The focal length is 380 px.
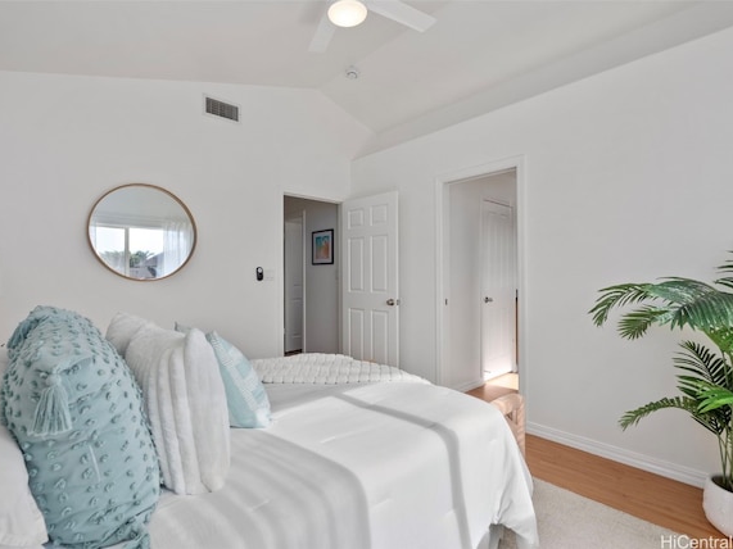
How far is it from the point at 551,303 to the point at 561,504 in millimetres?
1345

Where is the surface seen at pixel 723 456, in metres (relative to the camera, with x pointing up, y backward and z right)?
(-0.95, -2.05, 1.86)

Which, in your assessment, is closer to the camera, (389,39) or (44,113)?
(44,113)

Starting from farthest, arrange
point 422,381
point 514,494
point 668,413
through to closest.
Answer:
point 668,413 → point 422,381 → point 514,494

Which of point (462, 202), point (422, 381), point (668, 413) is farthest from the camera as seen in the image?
point (462, 202)

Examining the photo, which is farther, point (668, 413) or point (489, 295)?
point (489, 295)

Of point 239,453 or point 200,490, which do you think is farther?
point 239,453

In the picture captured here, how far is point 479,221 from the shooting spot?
4.13 m

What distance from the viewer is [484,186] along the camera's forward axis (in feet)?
13.8

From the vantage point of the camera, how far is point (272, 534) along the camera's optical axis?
2.86 ft

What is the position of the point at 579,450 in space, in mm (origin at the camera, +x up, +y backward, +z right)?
(-1210, -2663, 1458)

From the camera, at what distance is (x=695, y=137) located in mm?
2264

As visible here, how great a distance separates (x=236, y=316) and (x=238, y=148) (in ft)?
5.05

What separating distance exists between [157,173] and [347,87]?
1957 millimetres

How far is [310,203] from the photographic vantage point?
212 inches

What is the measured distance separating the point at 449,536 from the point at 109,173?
10.4ft

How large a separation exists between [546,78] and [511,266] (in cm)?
217

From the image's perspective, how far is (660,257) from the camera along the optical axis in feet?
7.79

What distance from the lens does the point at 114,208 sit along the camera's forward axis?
2821 millimetres

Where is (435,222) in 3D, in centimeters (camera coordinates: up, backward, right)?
(49, -362, 65)

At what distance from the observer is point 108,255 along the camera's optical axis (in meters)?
2.79

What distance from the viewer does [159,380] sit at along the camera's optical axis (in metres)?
1.03

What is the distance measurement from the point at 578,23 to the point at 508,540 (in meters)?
3.18
